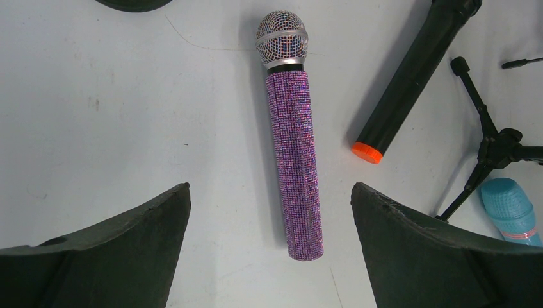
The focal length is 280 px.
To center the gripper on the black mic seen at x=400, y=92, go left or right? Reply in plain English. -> The black mic seen at x=400, y=92 lies to the gripper's right.
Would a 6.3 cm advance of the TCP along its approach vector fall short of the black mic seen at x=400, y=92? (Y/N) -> Y.
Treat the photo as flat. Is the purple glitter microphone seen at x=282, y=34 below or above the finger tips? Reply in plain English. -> The purple glitter microphone seen at x=282, y=34 appears above the finger tips in the photo.
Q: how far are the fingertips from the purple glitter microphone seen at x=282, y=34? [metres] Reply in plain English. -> Right now, the purple glitter microphone seen at x=282, y=34 is 0.156 m from the gripper tips.
